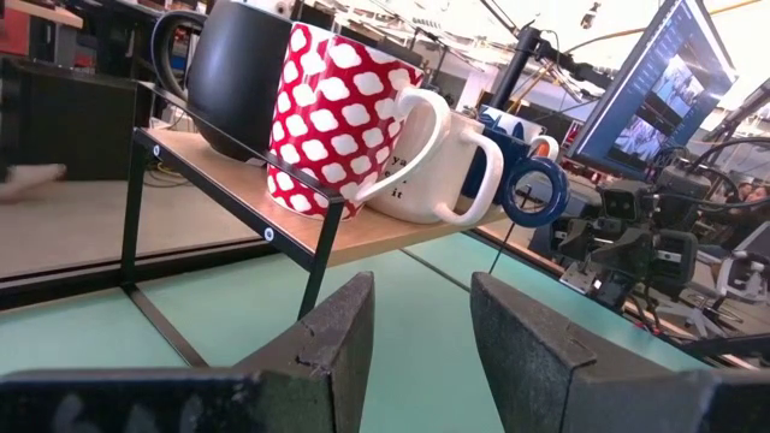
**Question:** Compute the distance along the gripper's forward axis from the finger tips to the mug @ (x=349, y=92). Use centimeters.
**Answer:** 12.3 centimeters.

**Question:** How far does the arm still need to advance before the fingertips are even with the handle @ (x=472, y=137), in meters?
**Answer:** 0.179 meters.

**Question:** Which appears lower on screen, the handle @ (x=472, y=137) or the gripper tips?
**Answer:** The gripper tips.

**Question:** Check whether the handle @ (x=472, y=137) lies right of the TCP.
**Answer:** Yes.

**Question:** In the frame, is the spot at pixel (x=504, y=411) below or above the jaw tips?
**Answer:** Below.

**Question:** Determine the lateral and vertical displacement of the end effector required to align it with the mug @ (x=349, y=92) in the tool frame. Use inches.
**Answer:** Left: 1.2 inches / up: 1.9 inches.

